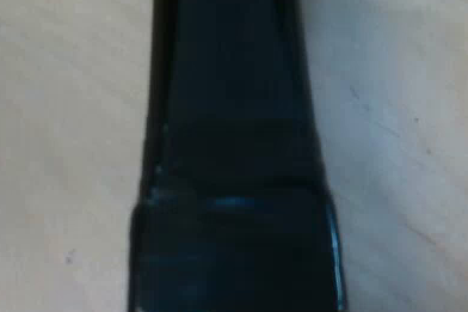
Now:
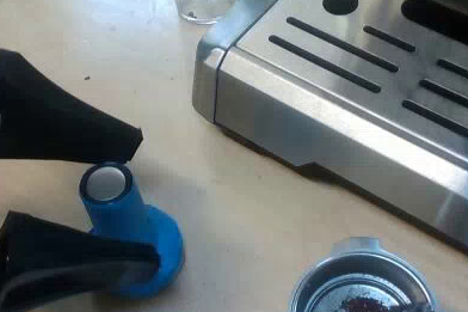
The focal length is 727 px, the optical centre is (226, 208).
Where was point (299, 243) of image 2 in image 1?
out of view
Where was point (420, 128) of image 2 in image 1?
out of view
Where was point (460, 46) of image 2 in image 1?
out of view
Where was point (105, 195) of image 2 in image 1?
out of view
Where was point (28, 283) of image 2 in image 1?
out of view
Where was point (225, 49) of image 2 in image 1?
out of view
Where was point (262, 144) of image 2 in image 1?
out of view
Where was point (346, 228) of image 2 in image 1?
out of view
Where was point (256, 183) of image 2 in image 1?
out of view
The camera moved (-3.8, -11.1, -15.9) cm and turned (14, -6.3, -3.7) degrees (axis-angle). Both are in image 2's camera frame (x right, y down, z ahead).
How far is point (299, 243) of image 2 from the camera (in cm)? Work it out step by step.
Match in image 1: out of view, so can't triangulate
Estimated depth ~ 37.7 cm
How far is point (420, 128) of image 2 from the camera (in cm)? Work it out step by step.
Match in image 1: out of view, so can't triangulate
Estimated depth ~ 33.9 cm
